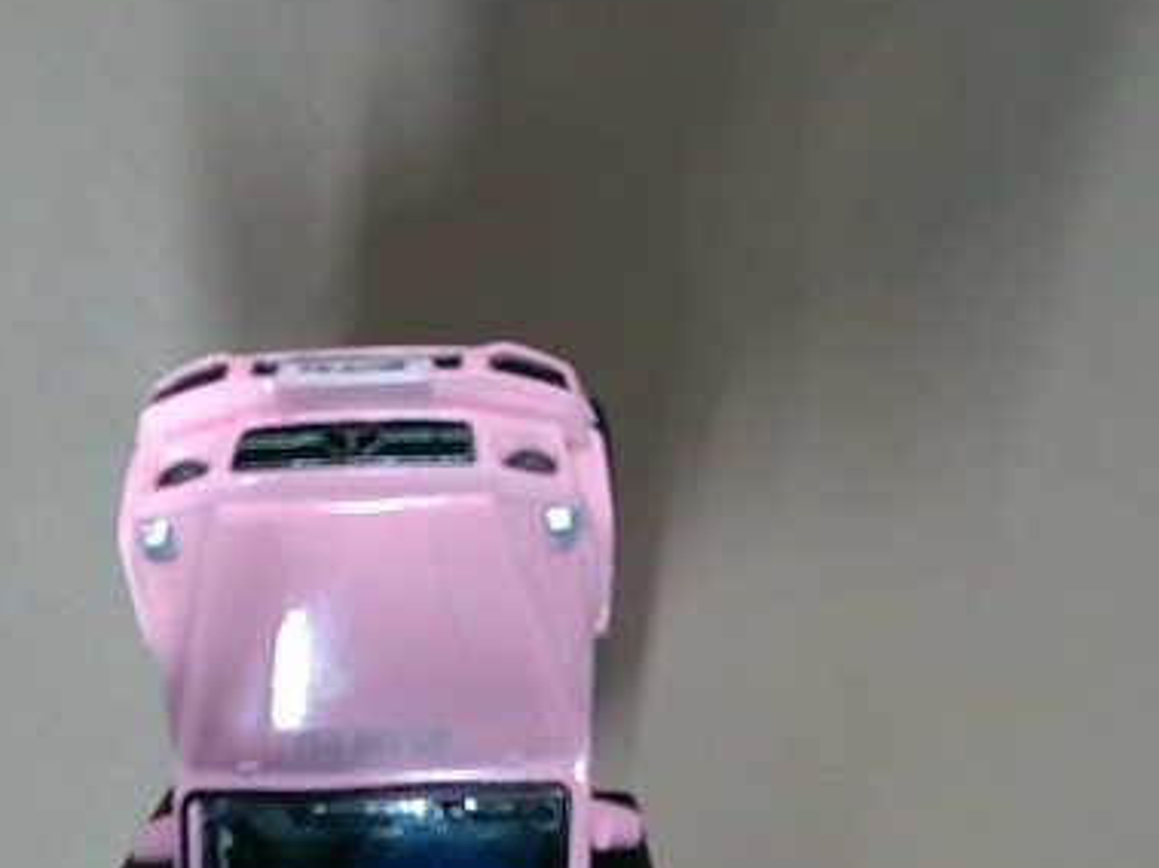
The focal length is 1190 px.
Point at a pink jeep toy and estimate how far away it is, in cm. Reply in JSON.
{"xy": [365, 533], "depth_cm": 11.7}
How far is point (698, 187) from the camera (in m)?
0.190
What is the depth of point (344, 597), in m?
0.119
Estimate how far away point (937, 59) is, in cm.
18.4
